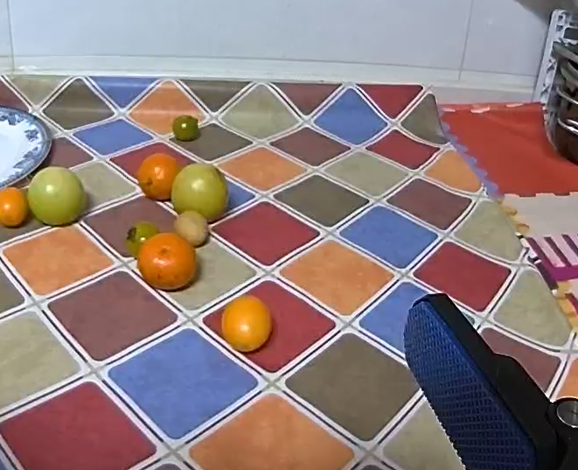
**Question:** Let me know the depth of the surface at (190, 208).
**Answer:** 43.5 cm

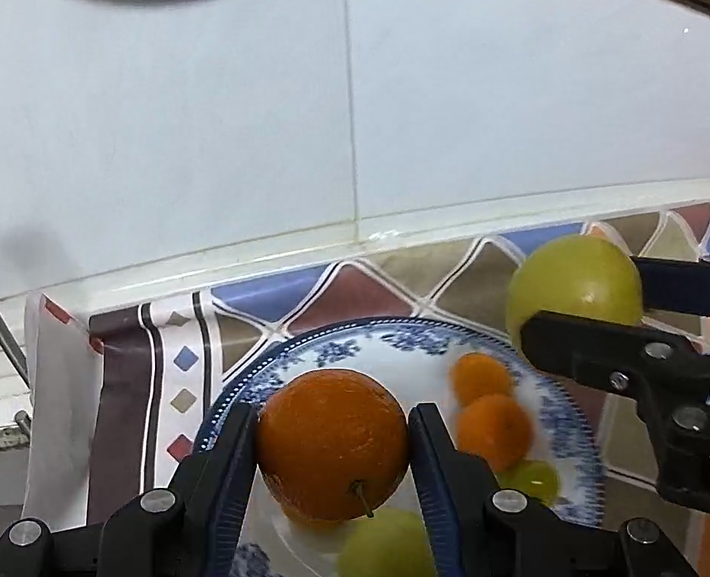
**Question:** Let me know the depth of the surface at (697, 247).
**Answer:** 38.6 cm

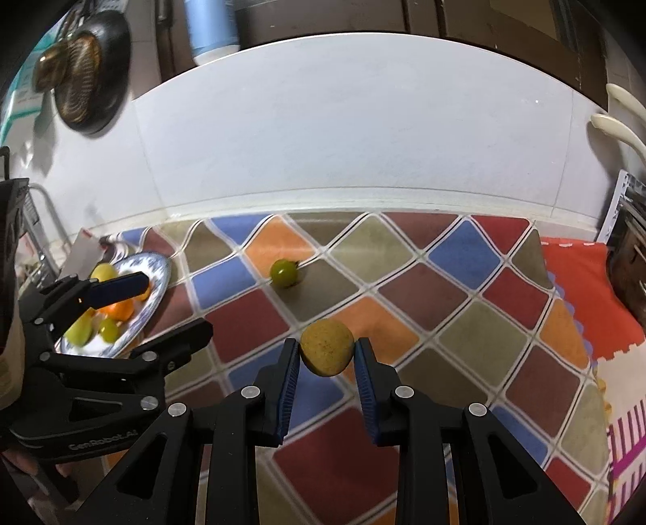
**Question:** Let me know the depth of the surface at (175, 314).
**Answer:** 23.1 cm

